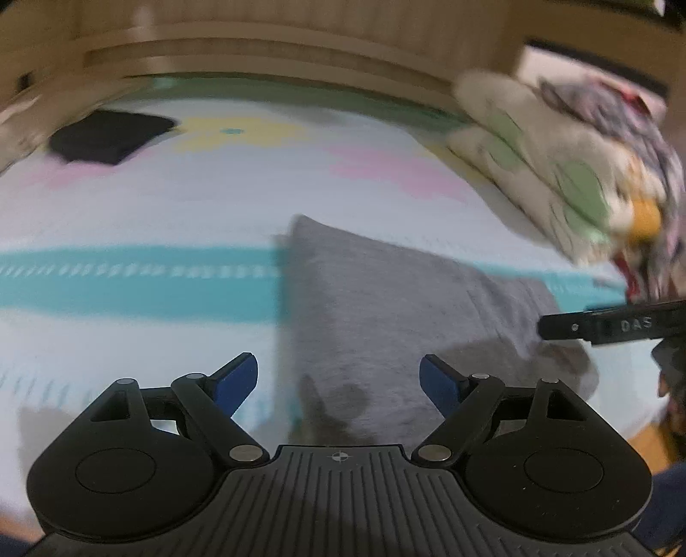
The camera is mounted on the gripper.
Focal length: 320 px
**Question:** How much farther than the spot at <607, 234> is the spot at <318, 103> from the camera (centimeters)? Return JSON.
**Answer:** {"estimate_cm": 44}

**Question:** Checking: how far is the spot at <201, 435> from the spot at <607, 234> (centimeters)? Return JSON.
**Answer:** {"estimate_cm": 68}

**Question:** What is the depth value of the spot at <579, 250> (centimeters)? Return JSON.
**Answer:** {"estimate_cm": 48}

